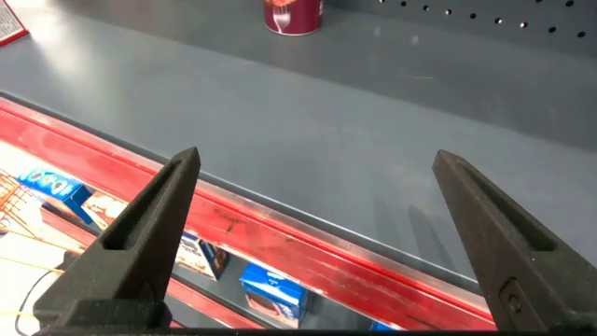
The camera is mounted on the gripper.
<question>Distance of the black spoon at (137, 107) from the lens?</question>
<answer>I don't see any black spoon in this image.</answer>
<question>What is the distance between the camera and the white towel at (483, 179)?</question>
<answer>I can't answer that: there isn't a white towel in the photo.</answer>
<question>Where in the image do you see a shelf, and how far from the camera (in millimetres)?</question>
<answer>(326, 103), 242mm</answer>
